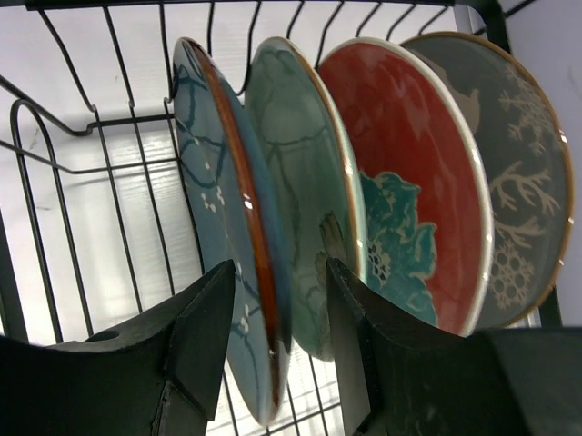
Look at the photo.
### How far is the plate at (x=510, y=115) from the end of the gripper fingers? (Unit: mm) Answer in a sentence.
That's about 152 millimeters.

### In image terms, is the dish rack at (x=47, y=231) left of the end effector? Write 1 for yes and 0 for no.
1

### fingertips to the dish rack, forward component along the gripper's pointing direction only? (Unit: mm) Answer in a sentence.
I'd say 91 millimeters.

